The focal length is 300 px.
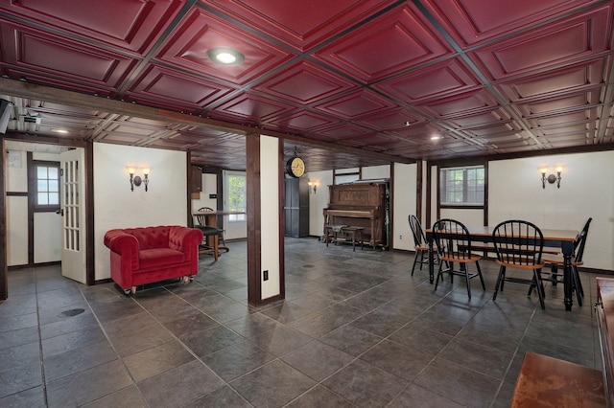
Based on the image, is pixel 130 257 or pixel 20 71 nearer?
pixel 20 71

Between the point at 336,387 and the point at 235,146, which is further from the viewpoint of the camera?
the point at 235,146

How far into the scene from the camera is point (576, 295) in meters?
4.05

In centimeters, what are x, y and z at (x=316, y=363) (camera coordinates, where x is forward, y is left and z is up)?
(244, -8, -132)

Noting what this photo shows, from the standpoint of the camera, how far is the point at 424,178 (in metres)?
7.30

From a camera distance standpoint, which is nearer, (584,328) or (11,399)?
(11,399)

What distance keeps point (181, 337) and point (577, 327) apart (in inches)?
160

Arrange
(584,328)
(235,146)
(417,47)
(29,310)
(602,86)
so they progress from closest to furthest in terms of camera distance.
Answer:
(417,47), (602,86), (584,328), (29,310), (235,146)

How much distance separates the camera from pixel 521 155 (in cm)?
614

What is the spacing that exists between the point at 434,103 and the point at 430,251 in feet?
8.43

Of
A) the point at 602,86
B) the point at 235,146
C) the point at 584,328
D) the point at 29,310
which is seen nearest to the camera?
the point at 602,86

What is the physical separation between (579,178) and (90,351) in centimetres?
790

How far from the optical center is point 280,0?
143cm

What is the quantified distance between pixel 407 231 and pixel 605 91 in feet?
16.8

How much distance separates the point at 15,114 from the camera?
3.32 m

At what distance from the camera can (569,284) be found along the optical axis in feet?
11.8

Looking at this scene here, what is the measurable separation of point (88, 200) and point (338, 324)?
4.36 metres

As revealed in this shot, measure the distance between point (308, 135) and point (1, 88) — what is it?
321 cm

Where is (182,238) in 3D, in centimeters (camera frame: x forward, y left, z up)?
(478, 201, -55)

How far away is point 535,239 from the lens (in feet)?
11.8

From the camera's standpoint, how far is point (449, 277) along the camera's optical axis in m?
5.05

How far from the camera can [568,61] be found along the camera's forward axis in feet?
6.89

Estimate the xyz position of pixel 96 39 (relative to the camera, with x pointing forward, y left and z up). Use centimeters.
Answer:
(175, 124, 97)
